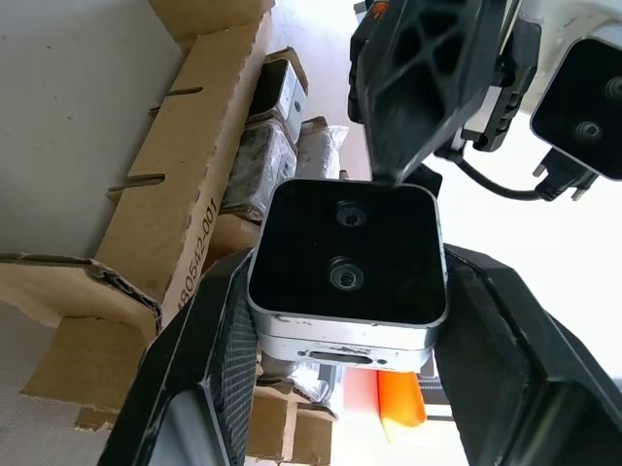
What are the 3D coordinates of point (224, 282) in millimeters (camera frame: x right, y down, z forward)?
(-17, 10, 79)

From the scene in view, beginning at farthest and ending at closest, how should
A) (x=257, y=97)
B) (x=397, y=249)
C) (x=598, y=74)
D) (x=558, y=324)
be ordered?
(x=257, y=97), (x=598, y=74), (x=397, y=249), (x=558, y=324)

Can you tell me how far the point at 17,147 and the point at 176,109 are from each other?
2.37 inches

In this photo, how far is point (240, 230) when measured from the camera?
0.470 ft

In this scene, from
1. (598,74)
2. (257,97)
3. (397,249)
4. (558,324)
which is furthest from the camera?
(257,97)

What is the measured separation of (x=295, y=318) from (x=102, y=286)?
4.1 cm

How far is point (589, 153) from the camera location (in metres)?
0.125

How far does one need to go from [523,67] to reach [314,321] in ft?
0.345

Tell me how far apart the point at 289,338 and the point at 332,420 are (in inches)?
4.86

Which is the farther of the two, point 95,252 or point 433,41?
point 95,252

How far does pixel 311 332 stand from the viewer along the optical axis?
0.272 feet

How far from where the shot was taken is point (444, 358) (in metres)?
0.082

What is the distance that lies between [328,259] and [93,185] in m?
0.088

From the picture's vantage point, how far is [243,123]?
0.540ft

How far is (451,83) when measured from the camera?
0.252 ft

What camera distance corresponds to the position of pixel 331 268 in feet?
0.284

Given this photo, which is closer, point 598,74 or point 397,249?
point 397,249

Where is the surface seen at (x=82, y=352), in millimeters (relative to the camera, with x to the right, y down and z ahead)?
(-59, 32, 101)

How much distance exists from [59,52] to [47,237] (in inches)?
2.47

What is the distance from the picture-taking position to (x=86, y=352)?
101 millimetres

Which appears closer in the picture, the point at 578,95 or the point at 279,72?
the point at 578,95

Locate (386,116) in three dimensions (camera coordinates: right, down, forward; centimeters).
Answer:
(1.7, -2.5, 8.2)

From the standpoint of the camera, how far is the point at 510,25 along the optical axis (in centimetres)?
11.6
